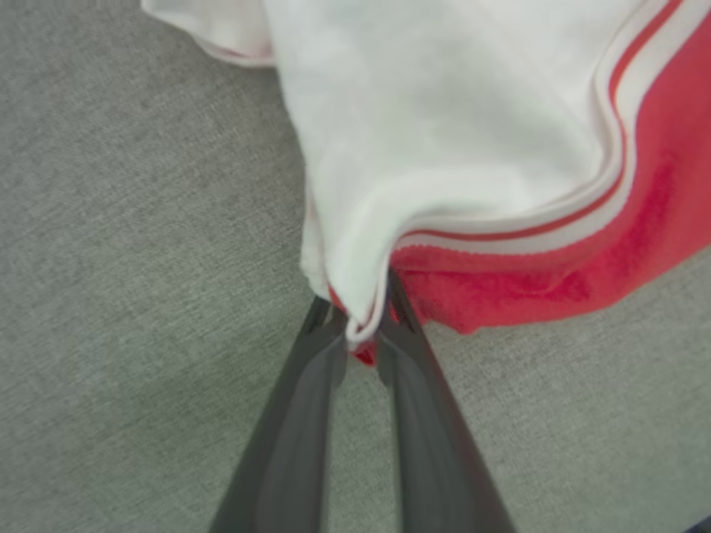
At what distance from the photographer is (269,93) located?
0.319ft

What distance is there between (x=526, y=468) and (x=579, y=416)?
0.026 m

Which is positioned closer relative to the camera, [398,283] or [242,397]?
[398,283]

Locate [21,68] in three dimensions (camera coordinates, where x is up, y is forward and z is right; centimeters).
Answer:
(5.6, 9.4, -9.4)

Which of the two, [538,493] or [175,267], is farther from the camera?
[538,493]

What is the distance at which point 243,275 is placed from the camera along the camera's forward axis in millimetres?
105

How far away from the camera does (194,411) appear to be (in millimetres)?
112

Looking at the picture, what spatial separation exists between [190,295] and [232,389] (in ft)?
0.104

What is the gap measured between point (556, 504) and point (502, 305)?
8.8 cm

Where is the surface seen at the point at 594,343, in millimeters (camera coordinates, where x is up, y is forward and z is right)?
(-25, 117, 78)

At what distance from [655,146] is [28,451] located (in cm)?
21.4

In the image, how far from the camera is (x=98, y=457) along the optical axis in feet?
0.371

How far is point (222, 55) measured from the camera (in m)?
0.094

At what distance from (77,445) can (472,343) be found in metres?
0.130

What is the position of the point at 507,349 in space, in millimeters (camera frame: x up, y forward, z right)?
(-26, 116, 49)

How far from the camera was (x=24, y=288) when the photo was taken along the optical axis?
0.103 meters

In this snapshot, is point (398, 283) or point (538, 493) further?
point (538, 493)

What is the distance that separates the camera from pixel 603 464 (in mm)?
130

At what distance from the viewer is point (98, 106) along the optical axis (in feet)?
0.314

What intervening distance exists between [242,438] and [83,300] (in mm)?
64

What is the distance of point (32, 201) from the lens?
0.099 meters
